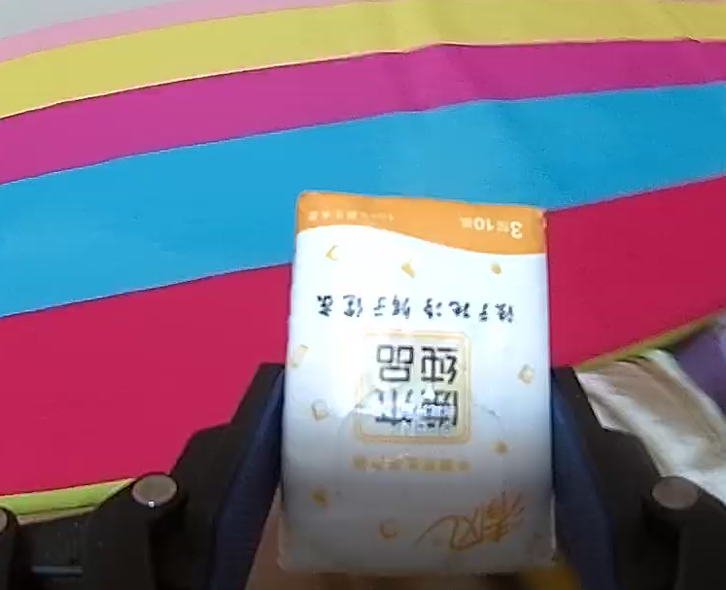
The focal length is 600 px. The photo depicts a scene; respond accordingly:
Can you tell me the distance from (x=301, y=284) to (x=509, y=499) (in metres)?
0.055

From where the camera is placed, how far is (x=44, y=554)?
0.073 metres

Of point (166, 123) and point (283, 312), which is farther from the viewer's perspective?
point (166, 123)

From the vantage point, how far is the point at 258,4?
0.293 m

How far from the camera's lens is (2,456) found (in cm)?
17.6

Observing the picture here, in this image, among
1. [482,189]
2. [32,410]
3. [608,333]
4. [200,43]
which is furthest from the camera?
[200,43]

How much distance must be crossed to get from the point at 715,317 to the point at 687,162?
0.090 m

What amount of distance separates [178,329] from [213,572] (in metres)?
0.142

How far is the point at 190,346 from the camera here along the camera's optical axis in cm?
20.3

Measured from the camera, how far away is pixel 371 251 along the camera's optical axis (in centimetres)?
11.3

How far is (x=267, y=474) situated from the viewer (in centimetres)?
10.0

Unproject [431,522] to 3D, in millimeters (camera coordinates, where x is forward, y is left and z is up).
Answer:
(101, -11, -41)

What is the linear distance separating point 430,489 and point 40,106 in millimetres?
252

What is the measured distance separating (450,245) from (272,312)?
0.361 ft

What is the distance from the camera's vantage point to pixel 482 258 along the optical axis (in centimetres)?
11.4

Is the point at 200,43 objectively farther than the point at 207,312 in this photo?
Yes

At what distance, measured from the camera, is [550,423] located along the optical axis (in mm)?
106

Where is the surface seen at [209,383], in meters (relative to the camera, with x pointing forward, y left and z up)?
(0.197, 0.052, -0.030)

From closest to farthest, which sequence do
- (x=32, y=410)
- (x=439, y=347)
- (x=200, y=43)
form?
(x=439, y=347) < (x=32, y=410) < (x=200, y=43)

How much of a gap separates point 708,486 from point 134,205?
22.5cm

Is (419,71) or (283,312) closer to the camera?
(283,312)

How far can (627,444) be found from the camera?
8.9 centimetres

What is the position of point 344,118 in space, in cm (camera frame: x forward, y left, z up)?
(25.7, 0.9, 7.8)
